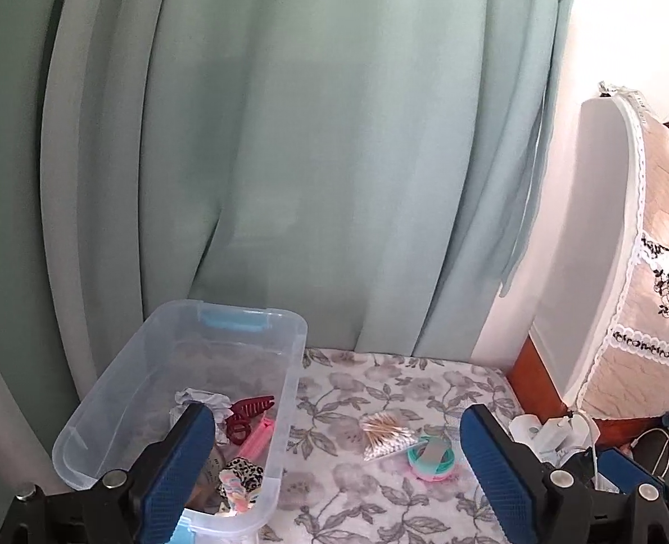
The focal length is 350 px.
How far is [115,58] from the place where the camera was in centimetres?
29.5

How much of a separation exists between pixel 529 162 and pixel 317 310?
16.24 inches

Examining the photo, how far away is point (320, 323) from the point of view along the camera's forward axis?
0.588 metres

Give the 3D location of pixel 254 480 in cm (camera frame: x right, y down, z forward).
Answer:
(-9.1, 23.0, 32.8)

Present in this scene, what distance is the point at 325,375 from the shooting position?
0.572 metres

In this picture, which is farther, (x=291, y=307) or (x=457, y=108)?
(x=291, y=307)

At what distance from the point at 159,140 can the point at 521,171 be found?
0.508 meters

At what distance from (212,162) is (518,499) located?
1.636ft

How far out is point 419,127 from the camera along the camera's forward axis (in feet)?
1.407

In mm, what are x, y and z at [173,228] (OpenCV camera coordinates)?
(-231, -67, 458)

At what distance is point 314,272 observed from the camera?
0.526m

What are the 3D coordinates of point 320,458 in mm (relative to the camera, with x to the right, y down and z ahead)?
(-20, 247, 413)

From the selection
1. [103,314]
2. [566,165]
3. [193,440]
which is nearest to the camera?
[193,440]

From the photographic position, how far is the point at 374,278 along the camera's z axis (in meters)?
0.540

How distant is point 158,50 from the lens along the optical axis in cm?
33.8

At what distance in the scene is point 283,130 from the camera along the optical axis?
41.5 centimetres

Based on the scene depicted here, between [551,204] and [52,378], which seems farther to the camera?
[551,204]

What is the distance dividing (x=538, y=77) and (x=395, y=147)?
0.793ft

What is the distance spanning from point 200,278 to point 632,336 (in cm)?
68.0

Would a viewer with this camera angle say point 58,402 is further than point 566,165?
No

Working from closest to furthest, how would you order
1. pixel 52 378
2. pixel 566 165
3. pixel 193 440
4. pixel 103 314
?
pixel 193 440
pixel 52 378
pixel 103 314
pixel 566 165

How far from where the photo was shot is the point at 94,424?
0.254 m
